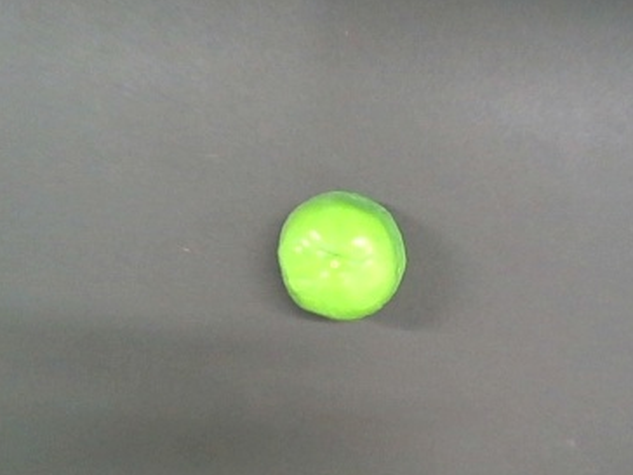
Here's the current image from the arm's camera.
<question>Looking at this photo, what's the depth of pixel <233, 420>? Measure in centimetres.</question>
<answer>46.0 centimetres</answer>
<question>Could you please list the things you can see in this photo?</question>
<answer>A round green object, a grey surface</answer>
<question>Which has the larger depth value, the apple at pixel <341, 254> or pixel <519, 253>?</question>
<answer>Pixel <519, 253></answer>
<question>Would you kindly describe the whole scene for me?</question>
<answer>A single bright green, rounded object with a glossy top sits near the middle of a plain grey surface. It casts a soft shadow to its right, and the rest of the surface is mostly empty.</answer>
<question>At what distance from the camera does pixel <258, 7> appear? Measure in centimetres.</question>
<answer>43.8 centimetres</answer>
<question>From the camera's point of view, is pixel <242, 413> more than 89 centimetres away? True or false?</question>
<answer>False</answer>
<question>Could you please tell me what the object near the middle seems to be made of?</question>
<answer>It looks like smooth, shiny plastic, though I can't be certain from the photo.</answer>
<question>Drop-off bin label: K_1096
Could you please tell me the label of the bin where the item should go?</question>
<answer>The item should go in the bin labelled K_1096.</answer>
